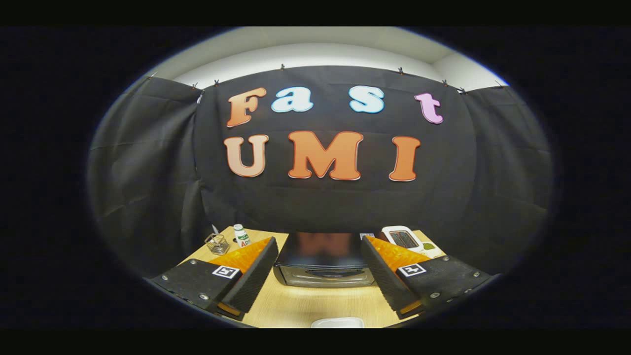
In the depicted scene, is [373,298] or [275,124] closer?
[373,298]

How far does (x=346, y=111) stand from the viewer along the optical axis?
77.3 centimetres

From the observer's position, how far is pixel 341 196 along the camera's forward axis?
2.885 ft

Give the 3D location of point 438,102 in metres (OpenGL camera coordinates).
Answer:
(0.767, 0.605, -0.678)

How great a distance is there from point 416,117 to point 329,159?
0.600 m

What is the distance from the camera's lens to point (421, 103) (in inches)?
27.73

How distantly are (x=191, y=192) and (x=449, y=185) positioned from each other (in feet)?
5.689

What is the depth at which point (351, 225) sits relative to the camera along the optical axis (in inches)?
35.79

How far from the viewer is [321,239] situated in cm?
52.5

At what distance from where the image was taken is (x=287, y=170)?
34.81 inches

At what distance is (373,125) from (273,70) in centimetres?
74.8

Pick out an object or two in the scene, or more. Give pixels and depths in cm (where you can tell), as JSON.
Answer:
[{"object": "toaster oven", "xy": [323, 266], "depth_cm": 37.5}, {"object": "desk", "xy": [296, 305]}, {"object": "small wire basket", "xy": [217, 244]}, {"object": "white dish", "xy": [337, 323]}, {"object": "dark screen", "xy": [403, 239], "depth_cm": 56.3}, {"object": "white bottle", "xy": [240, 235], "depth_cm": 56.7}]

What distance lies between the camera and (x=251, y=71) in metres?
0.736

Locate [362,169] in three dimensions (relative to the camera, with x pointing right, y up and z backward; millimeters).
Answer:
(230, 88, -834)

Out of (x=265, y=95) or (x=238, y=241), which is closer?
(x=238, y=241)

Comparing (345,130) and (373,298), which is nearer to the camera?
(373,298)

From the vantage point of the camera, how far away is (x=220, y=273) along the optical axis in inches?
2.62

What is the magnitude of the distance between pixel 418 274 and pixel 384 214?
0.881 meters
